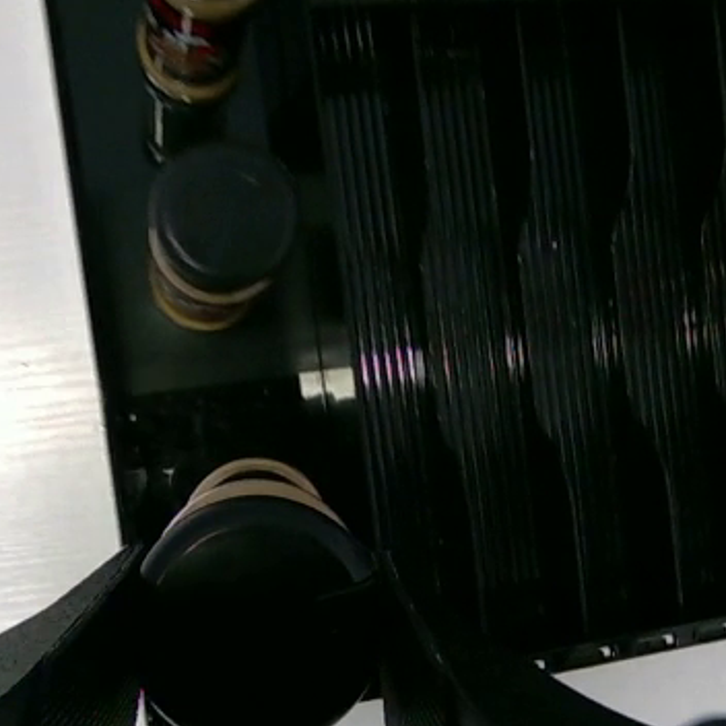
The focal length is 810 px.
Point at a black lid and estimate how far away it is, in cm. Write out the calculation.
Position in the image: (221, 199)
Edge pixels: (223, 145), (223, 291)
Size in pixels = 291 - 145 = 146 px
Actual size ≈ 3.7 cm
Depth = focal length * actual size / size in pixels = 810 * 3.7 / 146 = 20.5 cm
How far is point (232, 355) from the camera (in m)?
0.32
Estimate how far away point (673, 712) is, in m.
0.36
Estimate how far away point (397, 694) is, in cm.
10.9
